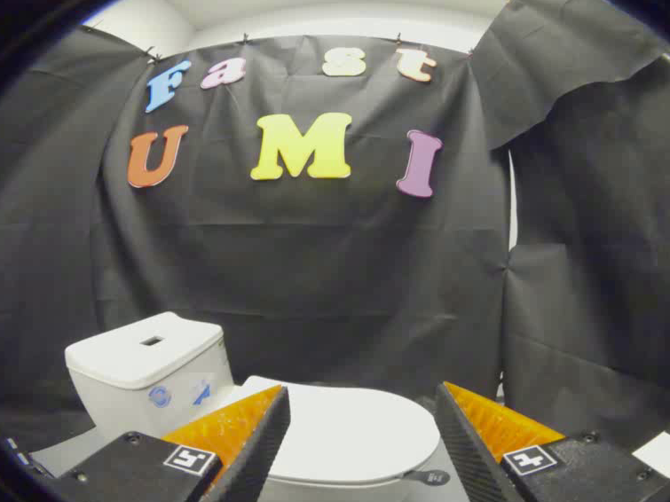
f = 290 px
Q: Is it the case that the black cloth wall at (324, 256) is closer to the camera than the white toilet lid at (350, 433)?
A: Nope.
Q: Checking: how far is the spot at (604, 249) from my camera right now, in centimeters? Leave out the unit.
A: 49.9
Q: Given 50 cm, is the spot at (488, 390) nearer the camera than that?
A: Nope.
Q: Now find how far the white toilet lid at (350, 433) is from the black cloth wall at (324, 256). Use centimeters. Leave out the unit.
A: 77.7
